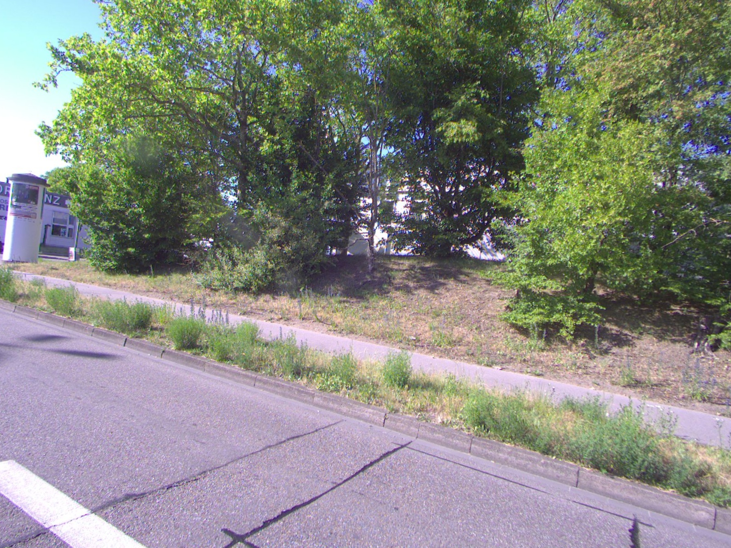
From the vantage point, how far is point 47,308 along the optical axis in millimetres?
9464

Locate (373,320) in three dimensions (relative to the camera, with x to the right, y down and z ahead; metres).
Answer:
(0.20, 1.14, 11.46)

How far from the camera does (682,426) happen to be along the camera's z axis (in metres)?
5.96

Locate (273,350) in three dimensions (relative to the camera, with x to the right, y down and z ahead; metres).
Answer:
(-1.57, 1.26, 7.58)

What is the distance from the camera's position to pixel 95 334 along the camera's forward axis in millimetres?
8020

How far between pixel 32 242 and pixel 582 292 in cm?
2290

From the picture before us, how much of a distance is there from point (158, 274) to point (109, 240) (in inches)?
80.9

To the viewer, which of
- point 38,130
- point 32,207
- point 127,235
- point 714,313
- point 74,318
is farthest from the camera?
point 38,130

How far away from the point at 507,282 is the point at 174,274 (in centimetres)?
1181

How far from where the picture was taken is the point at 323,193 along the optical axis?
15783 mm

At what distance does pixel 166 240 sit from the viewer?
1842cm

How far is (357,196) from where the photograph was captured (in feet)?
58.0

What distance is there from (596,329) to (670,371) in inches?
70.7

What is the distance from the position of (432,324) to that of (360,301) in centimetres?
249

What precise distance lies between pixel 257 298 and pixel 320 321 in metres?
2.71

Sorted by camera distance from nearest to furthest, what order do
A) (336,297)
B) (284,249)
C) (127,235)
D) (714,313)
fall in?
(714,313) < (336,297) < (284,249) < (127,235)

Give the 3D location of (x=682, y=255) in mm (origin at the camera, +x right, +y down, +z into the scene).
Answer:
(6406, -350, 9532)

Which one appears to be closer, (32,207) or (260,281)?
(260,281)

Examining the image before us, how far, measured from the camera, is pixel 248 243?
1450cm

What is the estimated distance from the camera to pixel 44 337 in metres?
7.44

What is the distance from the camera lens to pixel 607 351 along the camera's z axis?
30.8 ft

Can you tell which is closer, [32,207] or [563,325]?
[563,325]

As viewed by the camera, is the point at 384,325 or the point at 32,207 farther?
the point at 32,207
